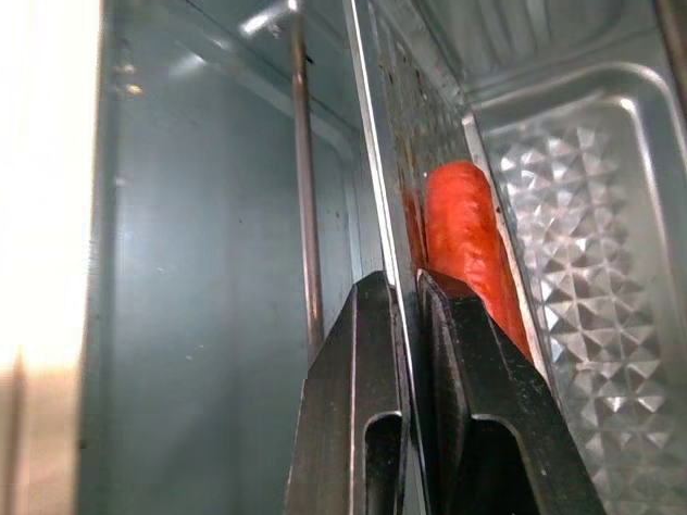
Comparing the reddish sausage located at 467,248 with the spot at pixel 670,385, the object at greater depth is the spot at pixel 670,385.
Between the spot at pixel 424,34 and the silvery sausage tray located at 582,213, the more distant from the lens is the silvery sausage tray located at 582,213.
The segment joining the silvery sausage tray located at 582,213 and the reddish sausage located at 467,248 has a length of 5.6 inches.
